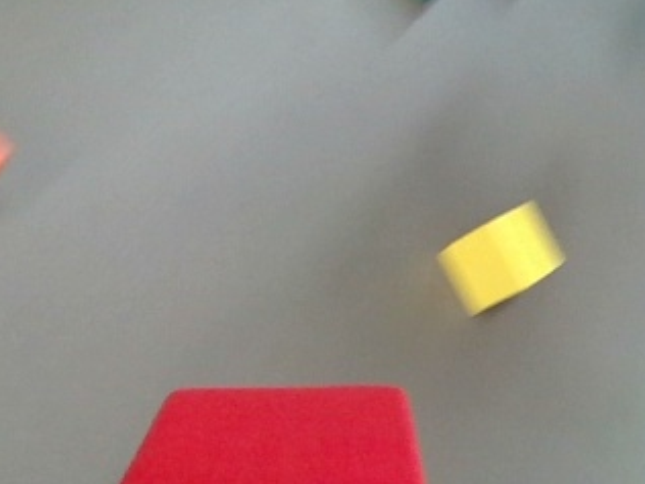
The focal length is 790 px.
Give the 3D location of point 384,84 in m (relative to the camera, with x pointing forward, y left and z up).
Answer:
(0.579, -0.045, 0.114)

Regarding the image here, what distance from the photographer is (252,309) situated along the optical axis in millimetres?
404

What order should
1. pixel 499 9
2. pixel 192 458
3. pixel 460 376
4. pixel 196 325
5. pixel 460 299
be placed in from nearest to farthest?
pixel 192 458 → pixel 196 325 → pixel 460 376 → pixel 460 299 → pixel 499 9

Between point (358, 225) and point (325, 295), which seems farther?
point (358, 225)

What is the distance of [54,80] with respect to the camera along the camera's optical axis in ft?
1.274

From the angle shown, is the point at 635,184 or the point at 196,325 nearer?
the point at 196,325

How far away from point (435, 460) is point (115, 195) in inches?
8.94

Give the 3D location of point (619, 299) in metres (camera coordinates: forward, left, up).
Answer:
(0.671, -0.254, -0.049)

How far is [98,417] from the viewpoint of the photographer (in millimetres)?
327

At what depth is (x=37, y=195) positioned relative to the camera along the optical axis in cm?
35.5

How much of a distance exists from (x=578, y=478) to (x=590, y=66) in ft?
1.672

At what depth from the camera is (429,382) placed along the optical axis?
1.531 feet

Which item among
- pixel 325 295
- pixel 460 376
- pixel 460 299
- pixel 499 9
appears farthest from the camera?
pixel 499 9

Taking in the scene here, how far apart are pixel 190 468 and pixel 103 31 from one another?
1.117 ft

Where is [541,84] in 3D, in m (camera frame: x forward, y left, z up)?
(0.764, -0.212, 0.151)

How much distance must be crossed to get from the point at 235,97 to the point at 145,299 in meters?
0.154

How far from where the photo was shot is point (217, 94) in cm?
46.0

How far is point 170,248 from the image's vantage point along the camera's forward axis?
38.9 centimetres

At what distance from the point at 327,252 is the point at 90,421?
182 millimetres

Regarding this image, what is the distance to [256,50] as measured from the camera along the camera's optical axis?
0.501 metres

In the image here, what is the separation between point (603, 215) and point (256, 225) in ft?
1.350

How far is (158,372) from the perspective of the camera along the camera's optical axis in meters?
0.354

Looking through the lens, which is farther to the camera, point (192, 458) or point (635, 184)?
point (635, 184)
